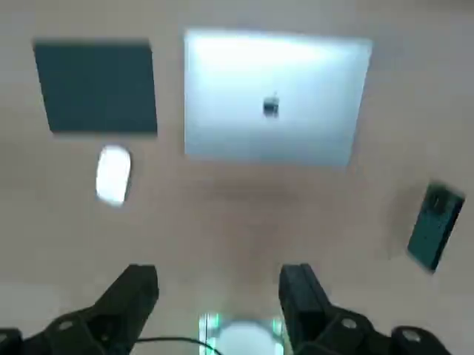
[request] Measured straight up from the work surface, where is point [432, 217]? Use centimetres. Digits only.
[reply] 3.0
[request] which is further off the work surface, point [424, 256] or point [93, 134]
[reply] point [424, 256]
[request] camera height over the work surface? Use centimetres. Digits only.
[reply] 52.7
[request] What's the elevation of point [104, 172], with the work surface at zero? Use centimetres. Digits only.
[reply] 1.6
